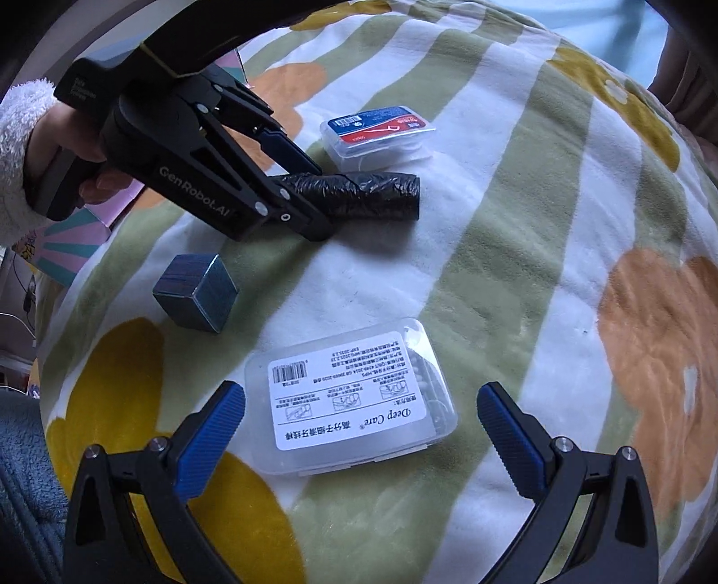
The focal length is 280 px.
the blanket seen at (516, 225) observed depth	16.0 cm
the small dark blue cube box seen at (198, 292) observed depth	13.2 cm
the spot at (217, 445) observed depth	8.2 cm
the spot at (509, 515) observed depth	9.9 cm
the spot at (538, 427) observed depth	7.2 cm
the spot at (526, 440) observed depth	6.8 cm
